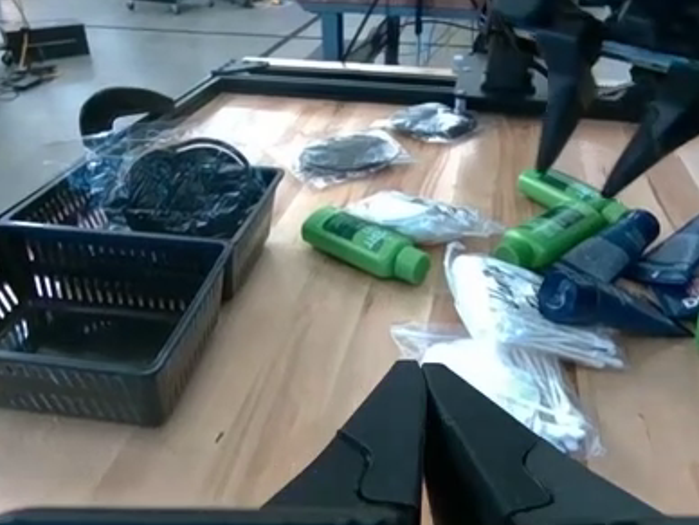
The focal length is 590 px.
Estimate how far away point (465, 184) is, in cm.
55.1
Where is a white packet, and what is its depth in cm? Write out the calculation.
Pixel: (429, 221)
Endpoints: (349, 203), (488, 236)
Apparent span = √((488 − 349)² + (236 − 203)²) = 143 px
True span ≈ 11.6 cm
Depth = focal length × true span / apparent span = 590 × 11.6 / 143 = 47.9 cm
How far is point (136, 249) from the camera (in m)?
0.358
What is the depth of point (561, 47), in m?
0.347
